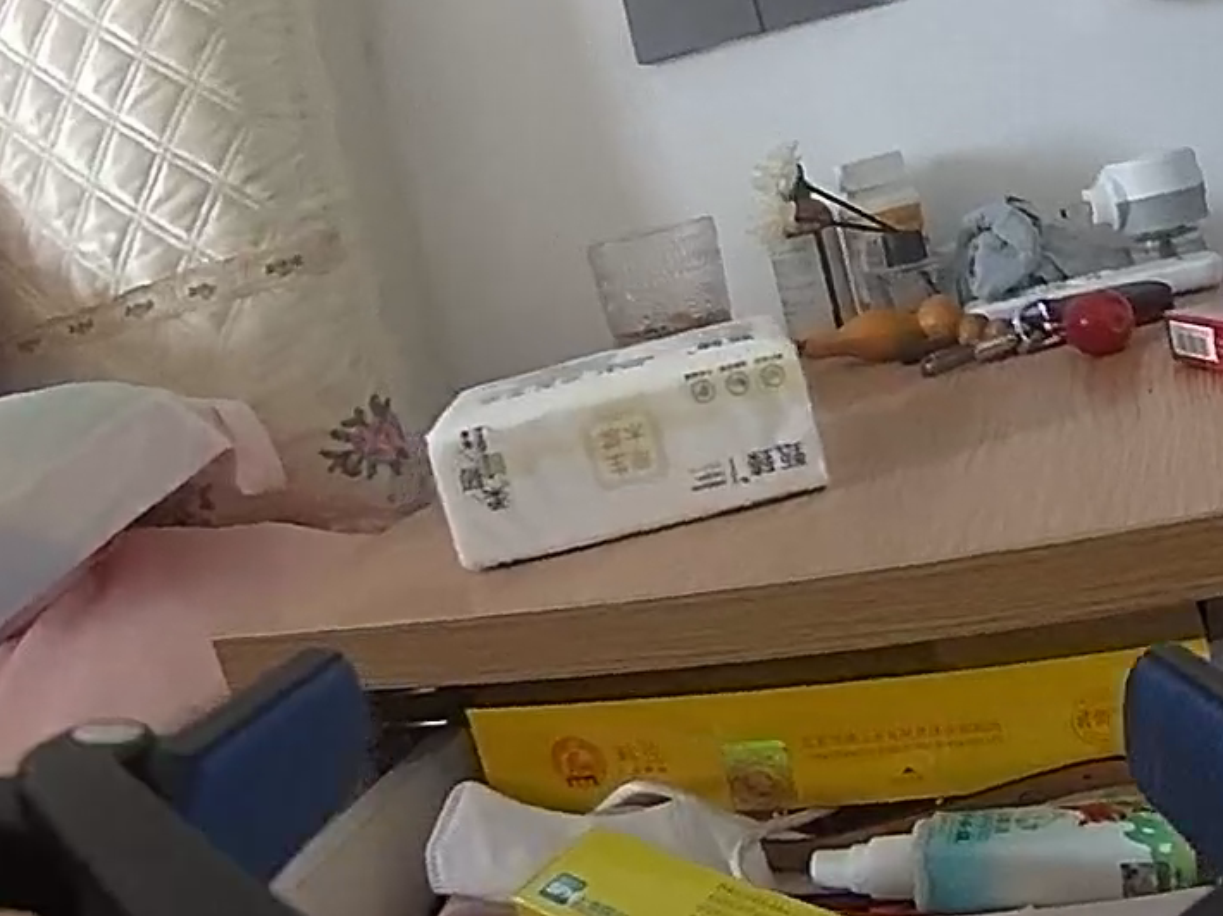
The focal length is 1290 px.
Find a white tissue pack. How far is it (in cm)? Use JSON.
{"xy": [681, 429], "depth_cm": 44.7}
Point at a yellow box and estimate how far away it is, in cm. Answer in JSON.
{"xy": [958, 732], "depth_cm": 43.1}
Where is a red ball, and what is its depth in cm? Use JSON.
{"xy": [1101, 321], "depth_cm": 56.3}
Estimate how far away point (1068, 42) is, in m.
0.776
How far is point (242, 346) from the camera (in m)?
0.772
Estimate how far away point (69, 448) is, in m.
0.584
